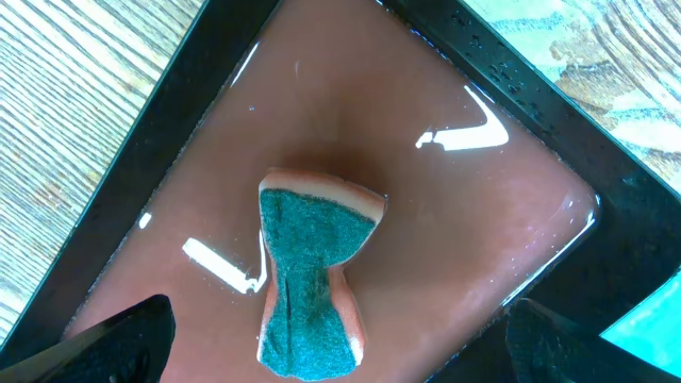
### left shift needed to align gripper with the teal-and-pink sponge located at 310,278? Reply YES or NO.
YES.

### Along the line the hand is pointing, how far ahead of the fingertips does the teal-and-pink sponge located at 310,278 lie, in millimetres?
Ignoring sideways offset, the teal-and-pink sponge located at 310,278 is ahead of the fingertips along the gripper's axis by 47 mm.

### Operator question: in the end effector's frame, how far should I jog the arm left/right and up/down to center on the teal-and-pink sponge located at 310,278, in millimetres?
To center the teal-and-pink sponge located at 310,278 on the tool axis, the gripper moves 13 mm left and 27 mm down.

